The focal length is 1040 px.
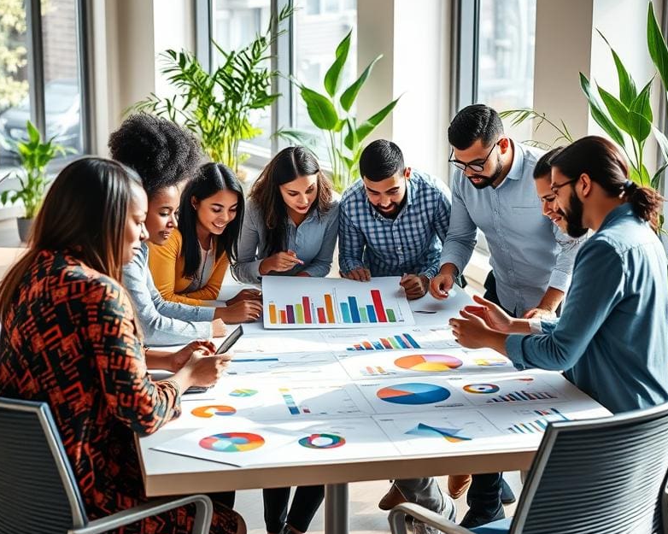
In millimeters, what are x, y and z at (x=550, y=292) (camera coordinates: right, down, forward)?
(751, 89, 3627)

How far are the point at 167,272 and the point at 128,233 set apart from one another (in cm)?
114

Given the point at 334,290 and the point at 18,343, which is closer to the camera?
the point at 18,343

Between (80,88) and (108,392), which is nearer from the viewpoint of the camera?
(108,392)

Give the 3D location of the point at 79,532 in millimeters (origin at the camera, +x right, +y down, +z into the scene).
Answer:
(-518, 541, 2134)

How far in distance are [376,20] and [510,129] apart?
105 cm

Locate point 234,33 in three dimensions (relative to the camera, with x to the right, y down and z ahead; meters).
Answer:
(-0.81, -1.91, 8.52)

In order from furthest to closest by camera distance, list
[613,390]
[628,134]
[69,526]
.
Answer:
[628,134]
[613,390]
[69,526]

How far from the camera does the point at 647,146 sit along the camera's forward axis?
4.65 meters

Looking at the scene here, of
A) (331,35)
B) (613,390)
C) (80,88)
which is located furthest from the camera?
(80,88)

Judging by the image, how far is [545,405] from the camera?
260 cm

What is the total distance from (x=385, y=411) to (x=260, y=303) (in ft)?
3.15

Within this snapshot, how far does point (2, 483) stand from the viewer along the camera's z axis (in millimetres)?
2246

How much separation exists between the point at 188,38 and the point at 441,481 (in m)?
5.72

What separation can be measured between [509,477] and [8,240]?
4934 mm

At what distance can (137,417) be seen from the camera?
2.24 meters

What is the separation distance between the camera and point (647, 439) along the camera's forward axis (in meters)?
2.09

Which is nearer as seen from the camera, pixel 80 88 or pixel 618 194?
pixel 618 194

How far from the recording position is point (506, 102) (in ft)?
20.1

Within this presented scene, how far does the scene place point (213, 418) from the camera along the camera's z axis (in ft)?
8.12

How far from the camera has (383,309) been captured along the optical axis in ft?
11.2

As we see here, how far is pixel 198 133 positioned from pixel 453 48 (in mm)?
1940

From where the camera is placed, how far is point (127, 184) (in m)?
2.30
